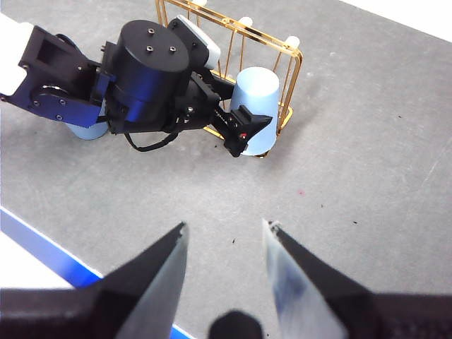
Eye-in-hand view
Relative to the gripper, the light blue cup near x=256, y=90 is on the right.
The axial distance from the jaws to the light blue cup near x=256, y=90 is 0.289 metres.
